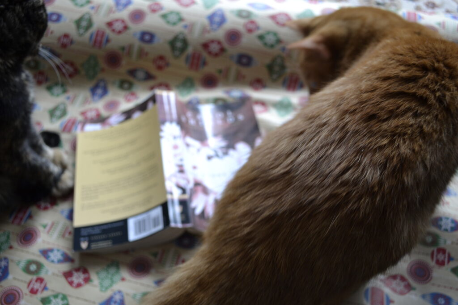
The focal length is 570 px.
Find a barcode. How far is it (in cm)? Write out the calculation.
Pixel: (145, 224)
Endpoints: (128, 234), (161, 214)
Apparent size = sqrt((161 - 128)^2 + (234 - 214)^2) = 39 px
True size ≈ 4.6 cm
Depth = focal length * true size / apparent size = 570 * 4.6 / 39 = 67.2 cm
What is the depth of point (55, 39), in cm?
81.0
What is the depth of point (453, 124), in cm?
56.7
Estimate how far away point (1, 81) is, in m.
0.615
